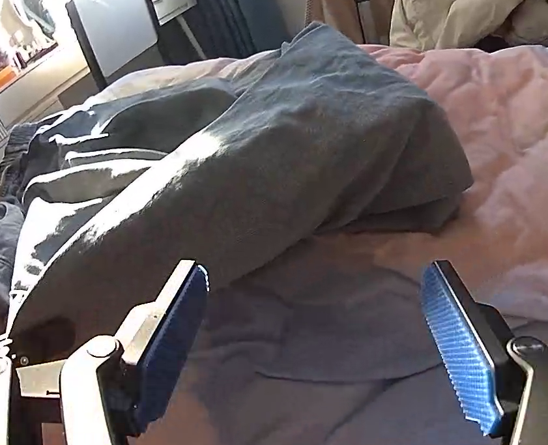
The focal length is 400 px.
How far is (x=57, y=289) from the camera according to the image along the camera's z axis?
20.0cm

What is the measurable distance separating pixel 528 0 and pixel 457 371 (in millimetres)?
846

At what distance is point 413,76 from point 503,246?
231mm

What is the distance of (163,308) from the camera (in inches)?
3.93

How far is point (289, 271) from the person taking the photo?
28.6 cm

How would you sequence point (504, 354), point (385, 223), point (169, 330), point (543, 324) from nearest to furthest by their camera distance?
point (504, 354) → point (169, 330) → point (543, 324) → point (385, 223)

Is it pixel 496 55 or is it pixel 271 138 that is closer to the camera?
pixel 271 138

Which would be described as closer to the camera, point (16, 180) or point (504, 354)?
point (504, 354)

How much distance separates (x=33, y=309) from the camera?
0.632ft

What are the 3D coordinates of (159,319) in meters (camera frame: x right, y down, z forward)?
(-0.028, 0.025, 0.095)

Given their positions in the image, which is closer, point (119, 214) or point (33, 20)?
point (119, 214)

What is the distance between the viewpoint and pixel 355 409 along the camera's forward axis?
20.5 centimetres

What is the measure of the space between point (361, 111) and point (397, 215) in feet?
0.267

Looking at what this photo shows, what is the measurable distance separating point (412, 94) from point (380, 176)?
6.1 cm

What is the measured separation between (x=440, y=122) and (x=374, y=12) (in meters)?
1.084

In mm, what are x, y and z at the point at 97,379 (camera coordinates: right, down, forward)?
(-36, 33, 71)

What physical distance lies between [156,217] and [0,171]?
49.9 centimetres

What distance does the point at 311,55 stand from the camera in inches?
12.68

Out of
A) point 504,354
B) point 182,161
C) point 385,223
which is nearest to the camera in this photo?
point 504,354

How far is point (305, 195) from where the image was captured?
0.782 ft

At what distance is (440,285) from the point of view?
0.336 ft

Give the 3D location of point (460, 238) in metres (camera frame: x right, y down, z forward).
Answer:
(0.125, 0.014, 0.250)

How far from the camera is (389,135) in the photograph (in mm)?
240
